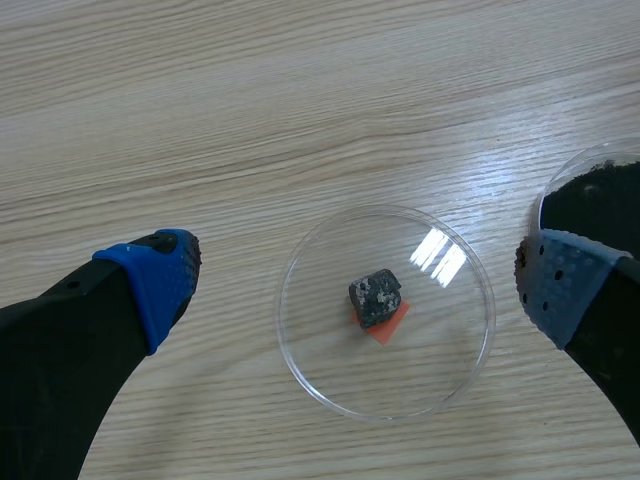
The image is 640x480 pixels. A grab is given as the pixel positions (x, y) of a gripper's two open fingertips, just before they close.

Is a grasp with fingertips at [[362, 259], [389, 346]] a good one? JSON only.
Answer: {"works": true}

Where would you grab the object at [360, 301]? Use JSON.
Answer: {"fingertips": [[326, 297], [427, 303]]}

